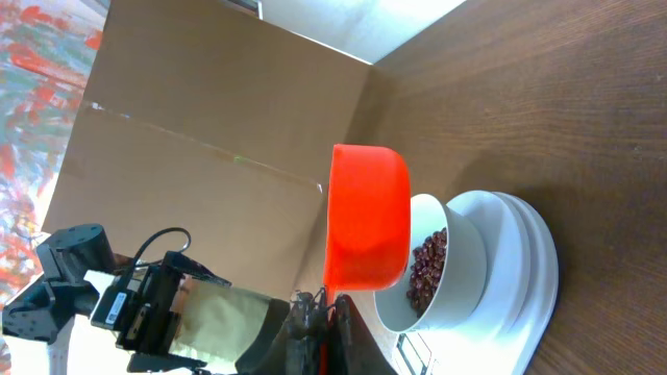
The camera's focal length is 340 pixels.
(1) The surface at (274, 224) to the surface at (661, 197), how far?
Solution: 979mm.
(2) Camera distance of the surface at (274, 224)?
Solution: 1096mm.
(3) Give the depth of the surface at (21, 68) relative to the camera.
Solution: 2199mm.
